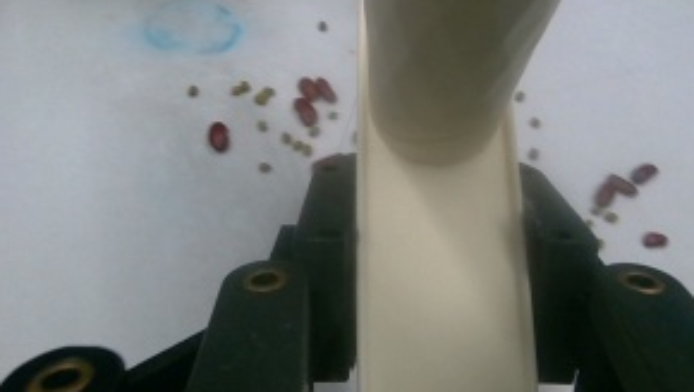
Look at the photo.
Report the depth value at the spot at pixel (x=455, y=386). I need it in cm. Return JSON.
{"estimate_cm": 7.5}
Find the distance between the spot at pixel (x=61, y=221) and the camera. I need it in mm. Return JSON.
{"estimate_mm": 214}
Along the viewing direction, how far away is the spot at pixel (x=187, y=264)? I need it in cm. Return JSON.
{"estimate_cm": 20.8}
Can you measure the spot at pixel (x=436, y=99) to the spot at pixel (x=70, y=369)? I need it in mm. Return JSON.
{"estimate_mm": 61}
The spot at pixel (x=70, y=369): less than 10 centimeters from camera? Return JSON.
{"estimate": true}
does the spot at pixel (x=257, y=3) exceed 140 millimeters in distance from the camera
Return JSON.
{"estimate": true}
